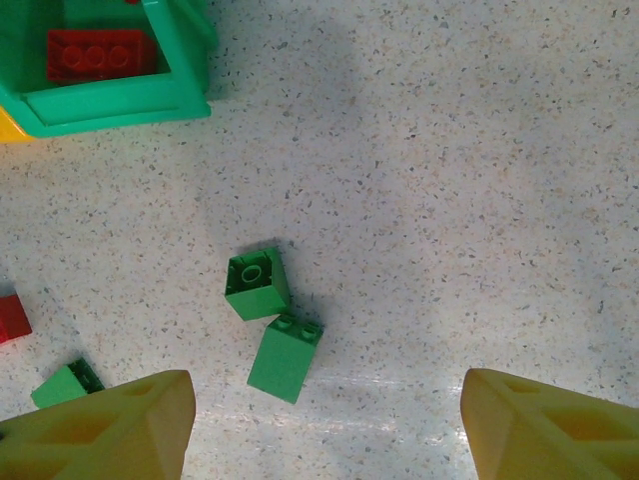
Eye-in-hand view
the green lego at [290, 340] L/R of the gripper: left
the small bright green one-stud brick at [74, 380] offset from the jaw tips along pointing direction (centimetres): 13
the small bright green one-stud brick at [74, 380] left/right from fingers (centimetres): left by 17
fingers to the green lego at [290, 340] forward along the gripper's axis (centimetres): 11
